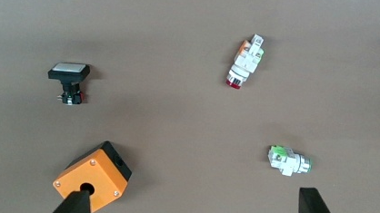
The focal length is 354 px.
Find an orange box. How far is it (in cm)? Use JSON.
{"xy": [92, 174], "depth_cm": 50.4}
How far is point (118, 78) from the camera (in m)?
0.539
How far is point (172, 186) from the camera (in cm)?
57.8
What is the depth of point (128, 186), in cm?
57.9
